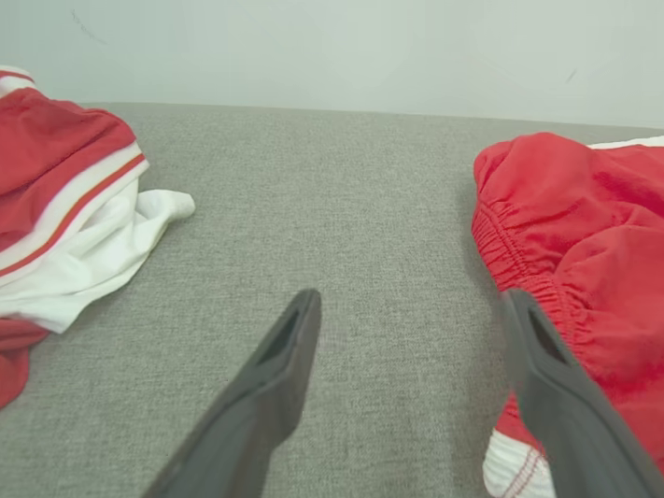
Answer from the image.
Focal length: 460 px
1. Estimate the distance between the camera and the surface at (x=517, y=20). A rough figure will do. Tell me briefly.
That's 517 mm.
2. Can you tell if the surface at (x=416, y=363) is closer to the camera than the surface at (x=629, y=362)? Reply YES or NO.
NO
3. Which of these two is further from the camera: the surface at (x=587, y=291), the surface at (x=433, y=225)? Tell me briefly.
It would be the surface at (x=433, y=225).
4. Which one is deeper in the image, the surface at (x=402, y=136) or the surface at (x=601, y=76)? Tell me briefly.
Farther: the surface at (x=601, y=76)
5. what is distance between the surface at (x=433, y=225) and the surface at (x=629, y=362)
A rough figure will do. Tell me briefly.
It's about 134 mm.
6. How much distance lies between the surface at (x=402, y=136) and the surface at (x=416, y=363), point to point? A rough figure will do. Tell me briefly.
That's roughly 216 mm.
